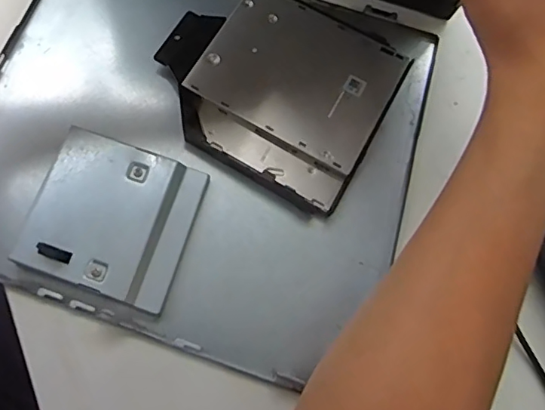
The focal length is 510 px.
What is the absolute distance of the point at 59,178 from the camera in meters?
0.305

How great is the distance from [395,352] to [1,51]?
1.018ft

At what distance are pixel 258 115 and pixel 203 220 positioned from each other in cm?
7.9

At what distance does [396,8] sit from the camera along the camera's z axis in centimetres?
38.8

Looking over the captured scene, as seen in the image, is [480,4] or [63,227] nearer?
[480,4]

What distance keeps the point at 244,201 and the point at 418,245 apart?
4.81 inches

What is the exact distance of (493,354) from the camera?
0.236 m

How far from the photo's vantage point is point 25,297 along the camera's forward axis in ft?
0.981

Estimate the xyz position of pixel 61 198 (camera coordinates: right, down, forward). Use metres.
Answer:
(-0.132, -0.004, 0.303)

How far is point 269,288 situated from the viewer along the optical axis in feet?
1.078

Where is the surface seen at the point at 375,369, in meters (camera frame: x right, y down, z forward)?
(0.043, 0.071, 0.238)

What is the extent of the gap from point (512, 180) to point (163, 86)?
0.229 metres

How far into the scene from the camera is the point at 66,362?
29.4cm

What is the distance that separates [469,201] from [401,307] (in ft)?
0.186

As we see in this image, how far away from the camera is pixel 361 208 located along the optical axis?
0.346 meters

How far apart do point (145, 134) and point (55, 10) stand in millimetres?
121

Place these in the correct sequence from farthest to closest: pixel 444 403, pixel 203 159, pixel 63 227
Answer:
pixel 203 159, pixel 63 227, pixel 444 403

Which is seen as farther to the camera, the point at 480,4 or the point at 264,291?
the point at 264,291

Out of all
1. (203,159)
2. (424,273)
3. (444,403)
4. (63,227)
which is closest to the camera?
(444,403)

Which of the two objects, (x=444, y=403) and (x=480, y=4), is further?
(x=480, y=4)

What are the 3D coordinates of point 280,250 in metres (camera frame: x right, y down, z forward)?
(0.004, 0.028, 0.335)

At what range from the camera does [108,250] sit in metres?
0.299

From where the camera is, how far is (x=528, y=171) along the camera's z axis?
0.232 metres
